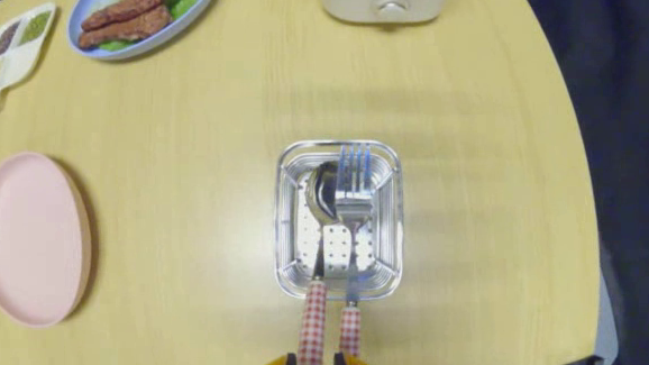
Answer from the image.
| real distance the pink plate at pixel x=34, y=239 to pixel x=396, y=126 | 40.9 cm |
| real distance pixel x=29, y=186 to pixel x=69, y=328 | 18.8 cm |
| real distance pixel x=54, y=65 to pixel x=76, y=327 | 36.8 cm |
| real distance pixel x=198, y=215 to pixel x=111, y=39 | 25.3 cm |
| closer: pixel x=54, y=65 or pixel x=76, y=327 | Pixel x=76, y=327 |
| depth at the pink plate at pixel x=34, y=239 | 30.1 cm |
